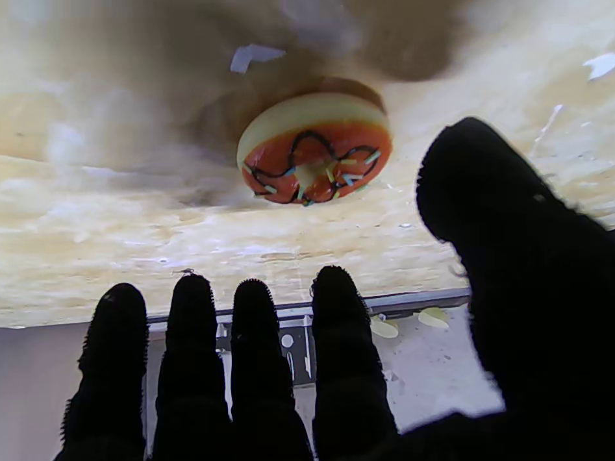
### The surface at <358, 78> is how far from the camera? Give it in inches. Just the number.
3.9

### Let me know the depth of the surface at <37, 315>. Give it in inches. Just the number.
16.9

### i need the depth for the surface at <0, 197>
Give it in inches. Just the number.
5.4

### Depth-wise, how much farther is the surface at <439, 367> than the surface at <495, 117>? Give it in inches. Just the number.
17.3

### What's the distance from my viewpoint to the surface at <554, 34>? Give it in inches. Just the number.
3.7

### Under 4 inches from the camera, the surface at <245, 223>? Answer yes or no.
no

